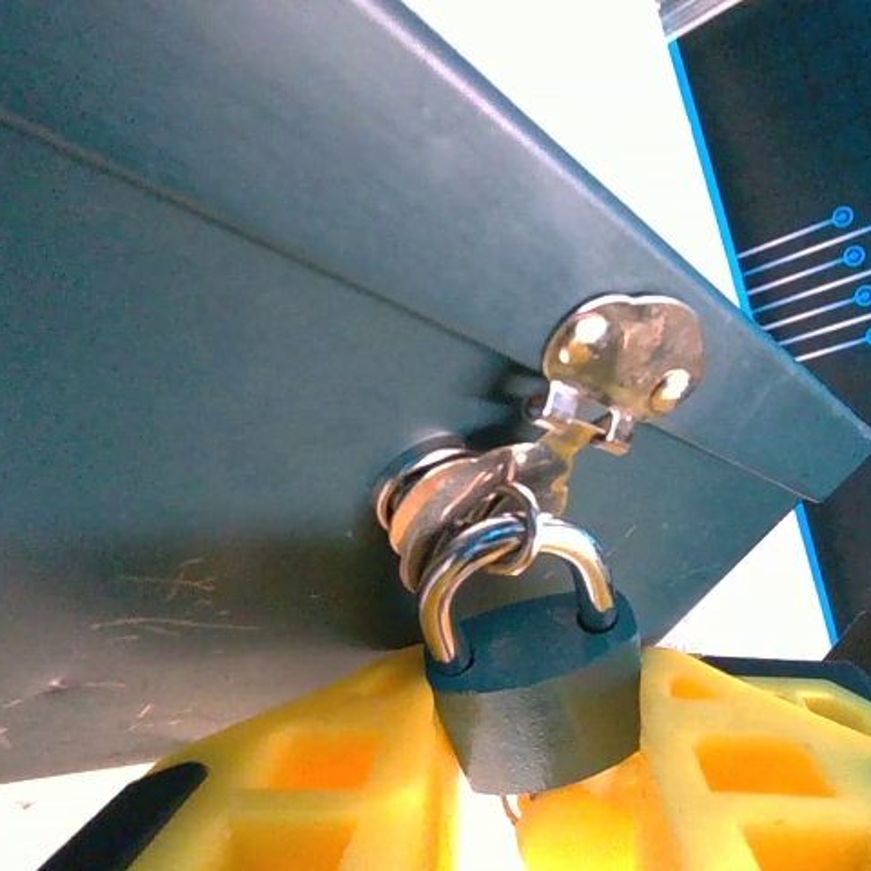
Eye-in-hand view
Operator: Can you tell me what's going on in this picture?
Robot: Yellow gripper fingers are around a padlock that hangs from the shiny metal latch of a dark grey box.
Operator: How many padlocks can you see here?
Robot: Just one
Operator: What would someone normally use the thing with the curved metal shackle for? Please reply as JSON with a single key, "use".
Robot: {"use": "keeping something locked shut"}
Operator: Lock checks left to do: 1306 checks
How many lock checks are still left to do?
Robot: 1306 checks
